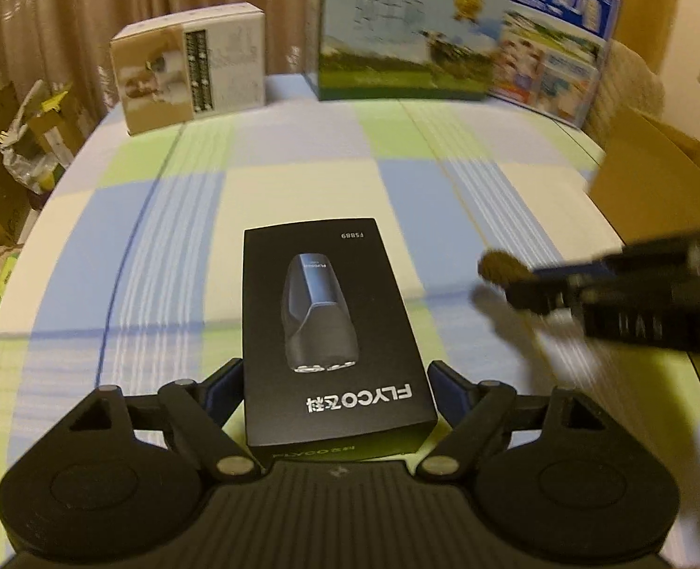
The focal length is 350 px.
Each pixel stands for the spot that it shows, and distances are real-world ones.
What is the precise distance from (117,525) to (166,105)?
43.4cm

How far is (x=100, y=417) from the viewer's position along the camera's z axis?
71 mm

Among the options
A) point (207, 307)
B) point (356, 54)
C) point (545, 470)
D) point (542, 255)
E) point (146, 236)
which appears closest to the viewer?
point (545, 470)

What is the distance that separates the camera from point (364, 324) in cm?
14.2

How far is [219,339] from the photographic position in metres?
0.199

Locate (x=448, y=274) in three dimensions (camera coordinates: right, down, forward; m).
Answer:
(0.071, -0.007, 0.247)

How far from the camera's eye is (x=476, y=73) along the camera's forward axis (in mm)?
436

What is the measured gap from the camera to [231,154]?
324 mm

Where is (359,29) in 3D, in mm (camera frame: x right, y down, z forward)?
(14, -314, 349)

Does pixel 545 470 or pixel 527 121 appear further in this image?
pixel 527 121

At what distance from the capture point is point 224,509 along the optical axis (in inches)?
1.85

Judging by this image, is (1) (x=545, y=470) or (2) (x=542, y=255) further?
(2) (x=542, y=255)

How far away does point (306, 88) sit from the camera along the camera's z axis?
44.9cm

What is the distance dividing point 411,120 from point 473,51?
16.7 centimetres

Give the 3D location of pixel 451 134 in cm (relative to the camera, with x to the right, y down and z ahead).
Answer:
(12.7, -18.5, 39.3)

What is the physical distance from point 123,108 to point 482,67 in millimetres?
499

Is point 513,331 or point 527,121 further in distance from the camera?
point 527,121

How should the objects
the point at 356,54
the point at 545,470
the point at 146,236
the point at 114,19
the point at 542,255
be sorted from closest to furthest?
the point at 545,470 < the point at 146,236 < the point at 542,255 < the point at 356,54 < the point at 114,19

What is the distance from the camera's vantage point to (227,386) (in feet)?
0.385

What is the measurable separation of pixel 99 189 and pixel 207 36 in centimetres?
20.6

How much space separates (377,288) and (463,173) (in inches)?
9.40

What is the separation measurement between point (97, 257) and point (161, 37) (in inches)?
9.98

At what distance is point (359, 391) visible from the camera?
0.124 metres
